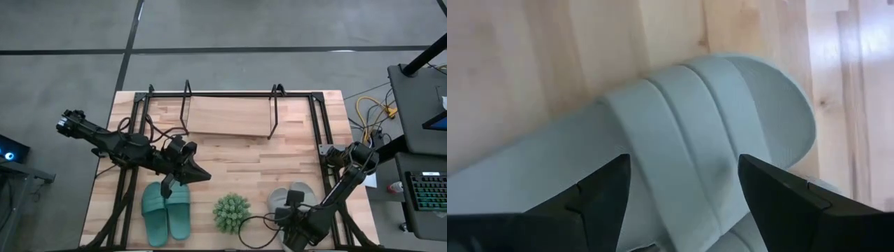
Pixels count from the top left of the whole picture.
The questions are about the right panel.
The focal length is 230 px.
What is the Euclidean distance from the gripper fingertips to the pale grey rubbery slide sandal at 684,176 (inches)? Looks like 0.3 inches.
